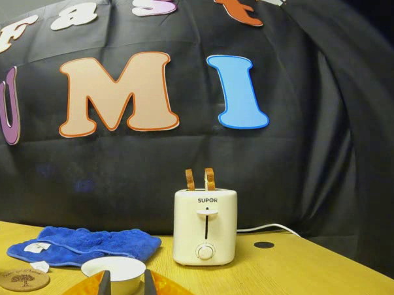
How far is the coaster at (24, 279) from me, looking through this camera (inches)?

About 7.2 inches.

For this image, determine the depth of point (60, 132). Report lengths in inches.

Maybe 22.1 inches.

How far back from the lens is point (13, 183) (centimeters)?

The camera is 52.6 centimeters from point (13, 183).

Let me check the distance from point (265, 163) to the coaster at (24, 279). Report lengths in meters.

Close to 0.691 meters.

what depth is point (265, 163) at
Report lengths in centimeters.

Somewhere near 63.2 centimeters.

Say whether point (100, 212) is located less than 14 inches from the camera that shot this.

No

